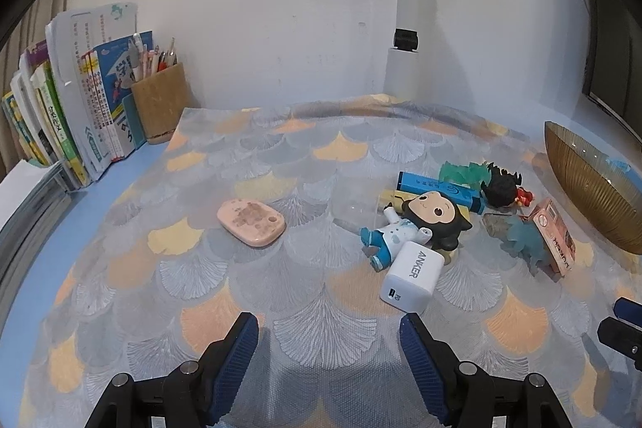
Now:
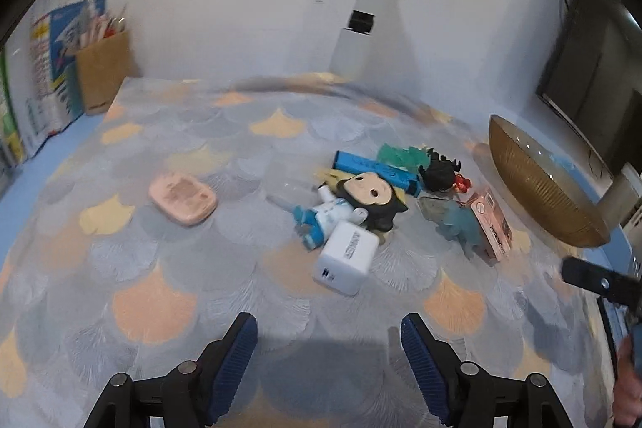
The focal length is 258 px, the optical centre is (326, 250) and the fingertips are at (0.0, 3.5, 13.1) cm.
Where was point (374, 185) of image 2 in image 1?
[437, 204]
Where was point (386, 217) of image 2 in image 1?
[450, 236]
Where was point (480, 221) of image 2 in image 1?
[543, 234]
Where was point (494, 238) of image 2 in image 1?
[557, 251]
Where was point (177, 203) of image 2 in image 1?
[246, 226]
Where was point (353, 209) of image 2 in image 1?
[418, 229]
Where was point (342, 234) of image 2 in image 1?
[408, 254]
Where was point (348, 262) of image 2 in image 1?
[414, 282]
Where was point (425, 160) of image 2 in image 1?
[486, 175]
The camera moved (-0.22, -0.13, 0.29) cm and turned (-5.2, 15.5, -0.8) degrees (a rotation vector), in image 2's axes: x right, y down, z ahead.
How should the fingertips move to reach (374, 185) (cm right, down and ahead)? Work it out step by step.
In image 1: (437, 204)
Lens distortion: too large to triangulate
Depth: about 15.8 cm
Right of the camera = (x - centre x) * depth / focal length = (374 - 326) * 15.8 / 258 = 2.9 cm
Down from the camera = (y - centre y) * depth / focal length = (185 - 250) * 15.8 / 258 = -4.0 cm
Offset = (right, down, depth) - fingertips = (2.9, -4.0, 15.8) - (0.0, 3.5, 13.1) = (2.9, -7.5, 2.7) cm
Between the fingers? no
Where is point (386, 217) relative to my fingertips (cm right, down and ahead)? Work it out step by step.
In image 1: (450, 236)
Lens distortion: too large to triangulate
Depth: about 15.6 cm
Right of the camera = (x - centre x) * depth / focal length = (386 - 326) * 15.6 / 258 = 3.6 cm
Down from the camera = (y - centre y) * depth / focal length = (217 - 250) * 15.6 / 258 = -2.0 cm
Offset = (right, down, depth) - fingertips = (3.6, -2.0, 15.6) - (0.0, 3.5, 13.1) = (3.6, -5.5, 2.5) cm
Between the fingers? no
